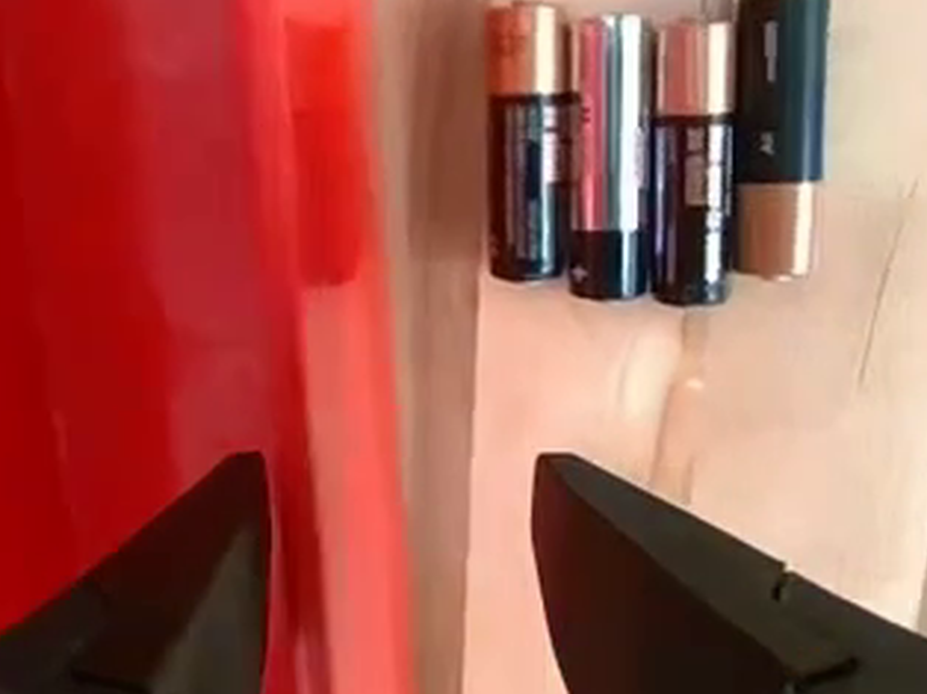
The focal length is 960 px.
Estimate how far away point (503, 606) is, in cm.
20.6
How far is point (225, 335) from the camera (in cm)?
19.1
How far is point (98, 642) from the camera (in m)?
0.064
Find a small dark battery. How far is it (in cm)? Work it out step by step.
Pixel: (692, 178)
Endpoints: (692, 22), (692, 305)
Span in the image = 305 - 22 = 283 px
Actual span ≈ 5.0 cm
Depth = focal length · actual span / span in the image = 960 · 5.0 / 283 = 17.0 cm
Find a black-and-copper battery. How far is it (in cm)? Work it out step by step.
Pixel: (532, 101)
Endpoints: (531, 4), (531, 279)
Span in the image = 279 - 4 = 275 px
Actual span ≈ 4.9 cm
Depth = focal length · actual span / span in the image = 960 · 4.9 / 275 = 17.1 cm
